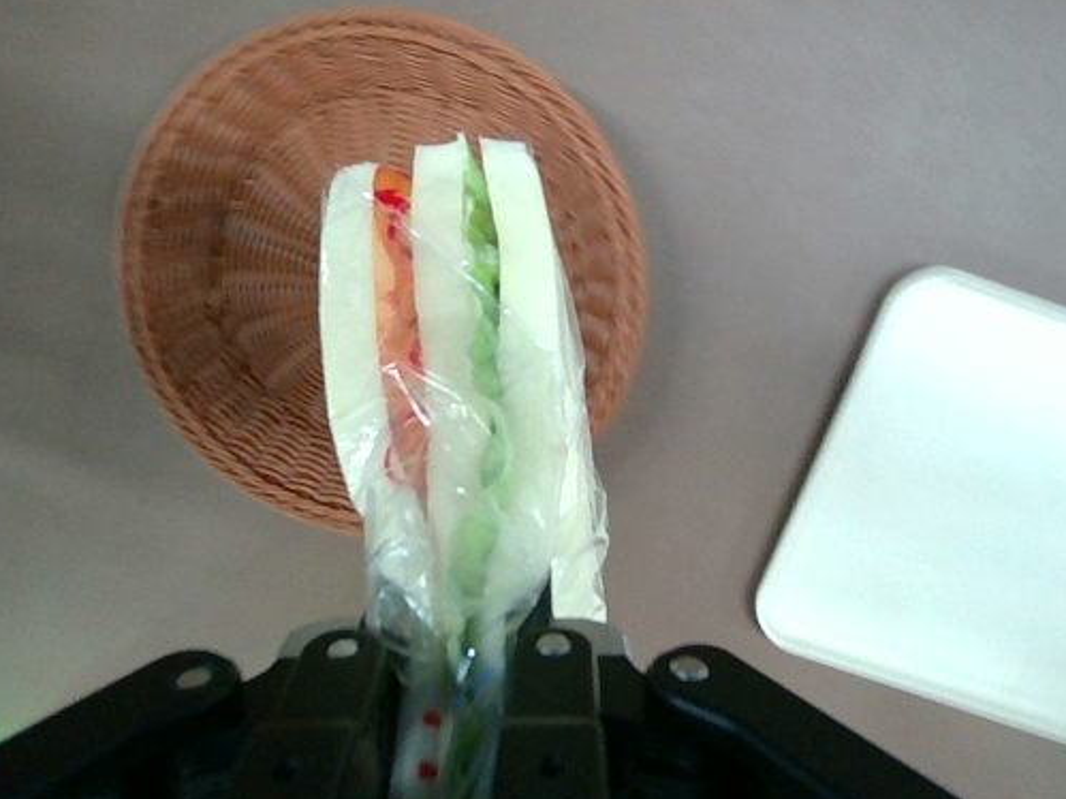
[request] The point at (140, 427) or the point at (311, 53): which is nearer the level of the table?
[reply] the point at (140, 427)
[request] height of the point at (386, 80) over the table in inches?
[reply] about 0.8 inches
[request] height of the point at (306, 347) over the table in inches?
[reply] about 0.7 inches
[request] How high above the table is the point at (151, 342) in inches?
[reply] about 2.1 inches
